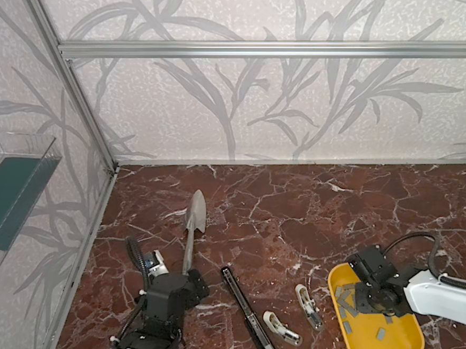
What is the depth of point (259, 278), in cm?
98.4
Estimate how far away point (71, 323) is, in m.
0.910
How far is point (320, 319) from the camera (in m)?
0.908
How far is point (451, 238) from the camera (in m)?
1.069
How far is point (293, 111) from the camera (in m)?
1.139
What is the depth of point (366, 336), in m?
0.884
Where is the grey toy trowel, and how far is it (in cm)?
(197, 218), 107.4 cm
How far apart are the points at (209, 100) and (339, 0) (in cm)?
43.1
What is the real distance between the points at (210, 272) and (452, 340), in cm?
59.5
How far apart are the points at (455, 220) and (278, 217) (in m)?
0.499
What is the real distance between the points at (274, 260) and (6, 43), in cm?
76.4
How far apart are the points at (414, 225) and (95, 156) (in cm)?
96.9
